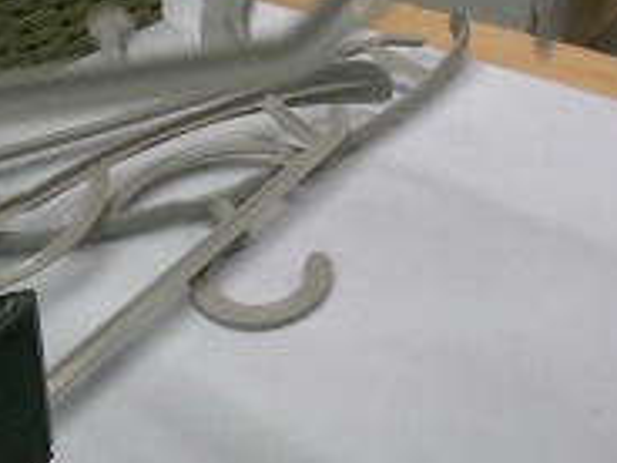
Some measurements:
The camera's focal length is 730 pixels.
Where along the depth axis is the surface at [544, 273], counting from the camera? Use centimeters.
32.3 cm
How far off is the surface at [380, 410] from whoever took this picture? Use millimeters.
270 mm
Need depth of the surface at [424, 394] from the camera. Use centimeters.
27.5 cm
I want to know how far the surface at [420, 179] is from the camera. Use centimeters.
38.2 cm
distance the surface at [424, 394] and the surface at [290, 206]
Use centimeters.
13.2 cm
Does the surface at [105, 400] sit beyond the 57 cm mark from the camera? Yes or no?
no
